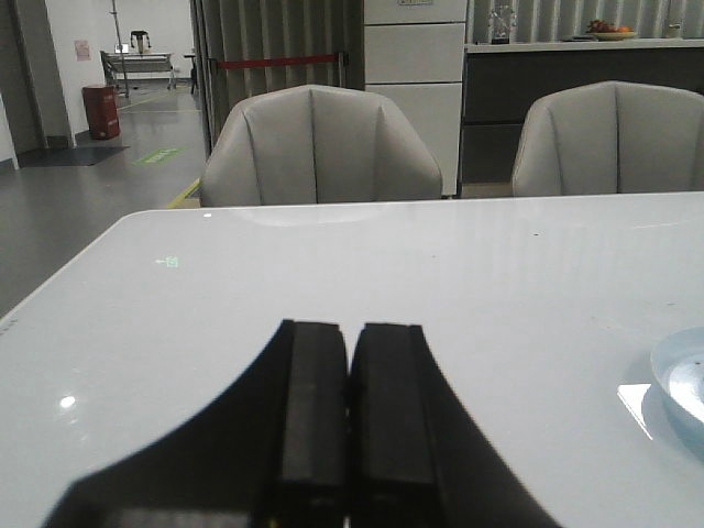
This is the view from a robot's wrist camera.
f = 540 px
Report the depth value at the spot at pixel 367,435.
3.1 in.
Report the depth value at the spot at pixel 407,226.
31.8 in.
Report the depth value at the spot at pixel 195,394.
17.1 in.
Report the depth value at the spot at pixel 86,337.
20.7 in.
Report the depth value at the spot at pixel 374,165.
45.3 in.
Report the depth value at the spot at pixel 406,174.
43.8 in.
